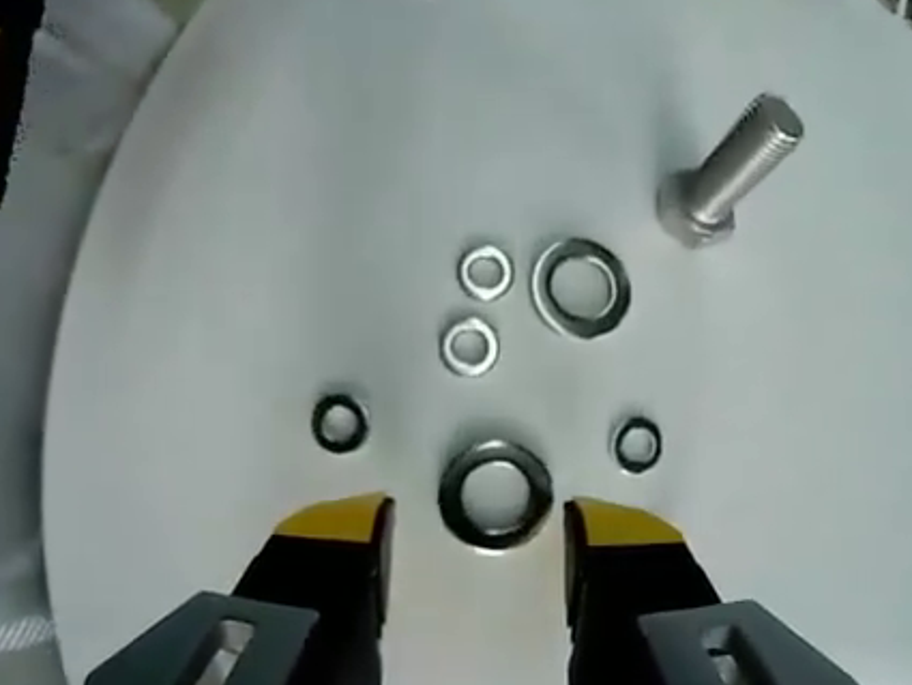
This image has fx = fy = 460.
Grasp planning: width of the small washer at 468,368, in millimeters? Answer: 18 mm
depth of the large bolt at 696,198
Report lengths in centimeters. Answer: 14.1 cm
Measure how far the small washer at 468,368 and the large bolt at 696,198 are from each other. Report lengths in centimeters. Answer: 9.8 cm
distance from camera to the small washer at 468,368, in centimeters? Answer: 14.1 cm
